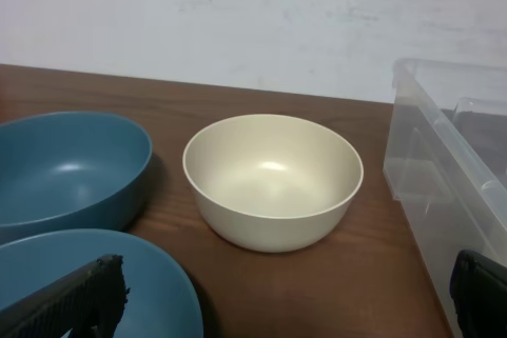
finger-to-cream bowl at (x=273, y=169) gap	30.5 centimetres
the blue dish at (x=43, y=174) lateral position vs fingertips	Left 25.1 centimetres
approach-axis distance from the gripper tips to the blue dish at (x=43, y=174)	23.8 centimetres
